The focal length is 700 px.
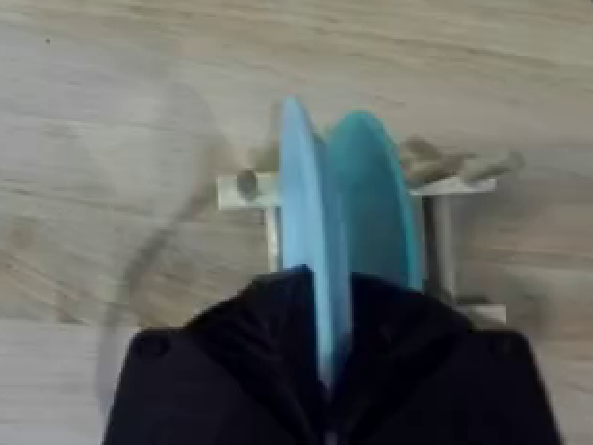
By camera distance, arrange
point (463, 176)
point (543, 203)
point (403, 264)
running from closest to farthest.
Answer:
point (403, 264) < point (463, 176) < point (543, 203)

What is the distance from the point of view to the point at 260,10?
330mm

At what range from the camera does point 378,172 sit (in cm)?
23.0

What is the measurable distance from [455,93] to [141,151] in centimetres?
14.9

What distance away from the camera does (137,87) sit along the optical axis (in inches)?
12.79

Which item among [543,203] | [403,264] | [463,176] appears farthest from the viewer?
[543,203]

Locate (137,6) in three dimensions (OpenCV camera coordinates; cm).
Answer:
(-7.2, -9.8, 32.6)

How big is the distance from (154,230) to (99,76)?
7.4cm

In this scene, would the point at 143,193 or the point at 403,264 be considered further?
the point at 143,193

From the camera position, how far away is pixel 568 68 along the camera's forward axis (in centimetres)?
34.0

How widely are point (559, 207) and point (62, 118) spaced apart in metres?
0.236

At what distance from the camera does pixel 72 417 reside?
12.47 inches

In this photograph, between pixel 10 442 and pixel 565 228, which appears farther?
pixel 565 228

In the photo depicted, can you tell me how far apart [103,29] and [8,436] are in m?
0.187

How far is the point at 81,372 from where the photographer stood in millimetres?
318

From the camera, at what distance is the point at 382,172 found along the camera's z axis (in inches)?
8.98

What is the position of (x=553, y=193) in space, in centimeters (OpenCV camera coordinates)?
(12.4, -1.4, 33.7)

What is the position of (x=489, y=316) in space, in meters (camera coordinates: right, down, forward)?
(0.089, 0.043, 0.319)

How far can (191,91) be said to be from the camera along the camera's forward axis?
12.85 inches

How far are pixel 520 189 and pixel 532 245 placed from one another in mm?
27

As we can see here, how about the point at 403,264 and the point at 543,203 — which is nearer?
the point at 403,264

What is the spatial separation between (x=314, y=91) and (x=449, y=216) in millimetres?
87

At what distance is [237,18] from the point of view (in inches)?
12.97
